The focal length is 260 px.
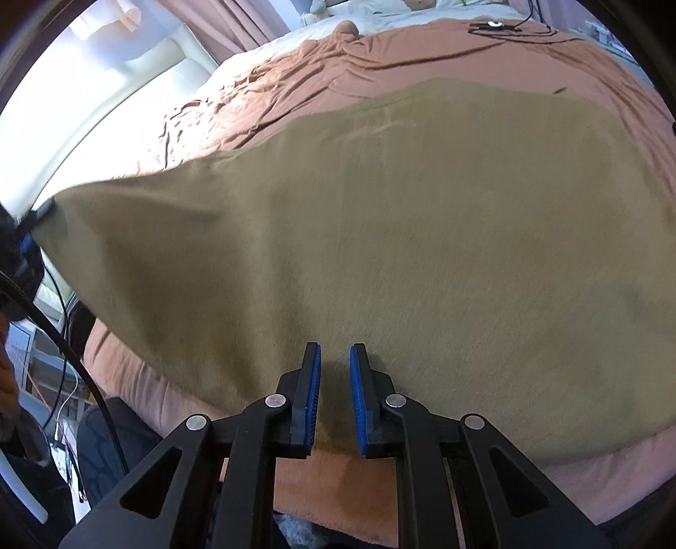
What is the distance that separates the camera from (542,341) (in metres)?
0.098

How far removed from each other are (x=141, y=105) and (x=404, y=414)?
1.635m

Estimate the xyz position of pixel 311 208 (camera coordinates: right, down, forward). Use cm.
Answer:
(-1.8, -5.2, 18.0)

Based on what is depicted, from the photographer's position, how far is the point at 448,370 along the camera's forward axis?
0.376ft

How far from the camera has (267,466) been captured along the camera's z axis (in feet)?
0.173

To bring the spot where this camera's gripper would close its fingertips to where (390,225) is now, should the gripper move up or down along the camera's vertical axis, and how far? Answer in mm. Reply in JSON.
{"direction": "up", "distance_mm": 71}

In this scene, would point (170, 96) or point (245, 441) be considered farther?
point (170, 96)

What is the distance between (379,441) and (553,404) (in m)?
0.088

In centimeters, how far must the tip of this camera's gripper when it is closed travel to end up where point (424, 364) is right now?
4.1

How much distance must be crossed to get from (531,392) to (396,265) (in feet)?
0.317

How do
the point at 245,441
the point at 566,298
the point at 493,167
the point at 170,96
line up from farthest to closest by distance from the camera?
the point at 170,96, the point at 493,167, the point at 566,298, the point at 245,441

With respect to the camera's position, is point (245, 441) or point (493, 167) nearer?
point (245, 441)

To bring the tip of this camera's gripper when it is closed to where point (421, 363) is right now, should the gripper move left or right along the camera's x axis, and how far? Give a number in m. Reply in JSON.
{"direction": "right", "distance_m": 0.039}

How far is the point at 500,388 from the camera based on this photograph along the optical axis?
10.1 cm

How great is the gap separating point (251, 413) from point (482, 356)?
0.100 metres

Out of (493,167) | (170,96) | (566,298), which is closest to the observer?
(566,298)

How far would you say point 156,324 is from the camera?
6.10 inches

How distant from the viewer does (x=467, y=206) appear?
0.140 m

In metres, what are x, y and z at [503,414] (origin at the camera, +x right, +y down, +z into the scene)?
(0.075, 0.059, 0.095)

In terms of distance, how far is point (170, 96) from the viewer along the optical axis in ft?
3.315

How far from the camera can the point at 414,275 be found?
0.452ft

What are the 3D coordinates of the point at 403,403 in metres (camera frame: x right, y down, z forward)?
(0.020, 0.037, 0.077)

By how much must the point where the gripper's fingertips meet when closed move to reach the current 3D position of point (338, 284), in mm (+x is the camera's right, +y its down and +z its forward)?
(-1, -37, 23)

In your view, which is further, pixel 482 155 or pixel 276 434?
pixel 482 155

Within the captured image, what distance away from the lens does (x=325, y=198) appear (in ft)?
0.593

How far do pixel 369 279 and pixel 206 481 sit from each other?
122 mm
